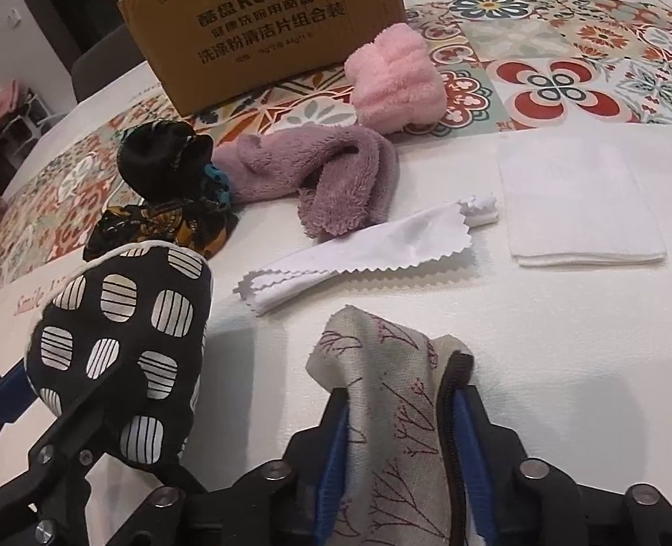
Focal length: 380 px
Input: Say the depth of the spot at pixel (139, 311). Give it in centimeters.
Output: It's roughly 13.2 cm from the lens.
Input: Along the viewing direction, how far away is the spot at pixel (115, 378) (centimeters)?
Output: 11.5 cm or so.
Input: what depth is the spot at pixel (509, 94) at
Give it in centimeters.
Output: It's about 22.3 cm away.
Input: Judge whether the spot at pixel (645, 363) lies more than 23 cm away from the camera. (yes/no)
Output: No
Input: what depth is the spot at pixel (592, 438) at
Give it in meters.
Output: Around 0.107 m.
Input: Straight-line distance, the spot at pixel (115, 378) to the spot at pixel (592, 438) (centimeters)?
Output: 17.4 cm
